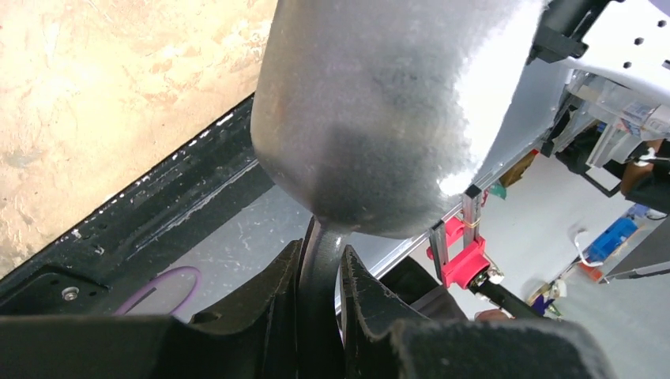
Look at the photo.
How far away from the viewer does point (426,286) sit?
About 105.7 cm from the camera.
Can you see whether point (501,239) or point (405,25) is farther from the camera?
The more distant is point (501,239).
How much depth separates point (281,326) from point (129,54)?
Around 16.7 cm, I think.
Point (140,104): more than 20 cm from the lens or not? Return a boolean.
True
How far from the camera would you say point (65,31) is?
Point (65,31) sits about 21.6 cm away.
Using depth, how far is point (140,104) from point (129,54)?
I get 4.0 cm.
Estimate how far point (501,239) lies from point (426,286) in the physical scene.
Looks like 175.4 cm.
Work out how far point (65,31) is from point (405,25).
I'd say 24.4 cm.
